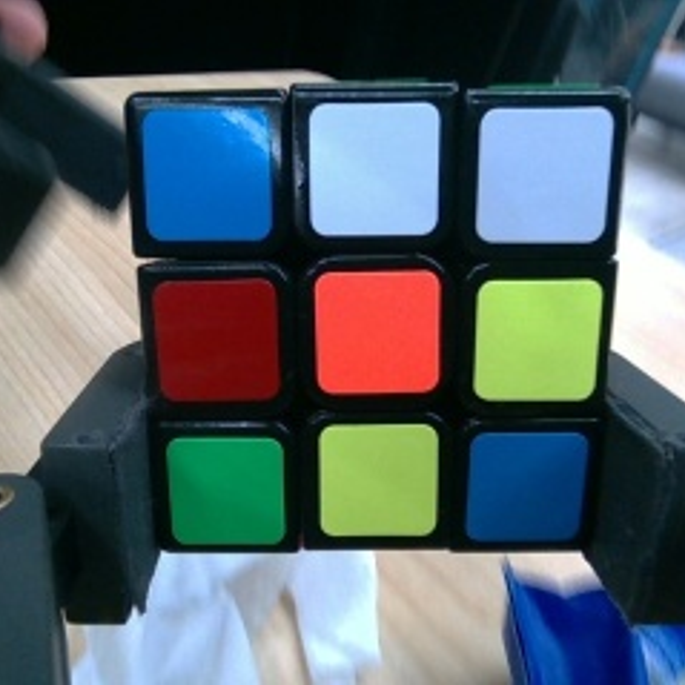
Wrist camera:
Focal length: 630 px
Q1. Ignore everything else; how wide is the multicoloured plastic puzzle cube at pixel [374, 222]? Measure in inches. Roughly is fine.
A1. 2 inches.

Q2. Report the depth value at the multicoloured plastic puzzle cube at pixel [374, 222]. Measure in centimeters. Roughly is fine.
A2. 7 centimeters.

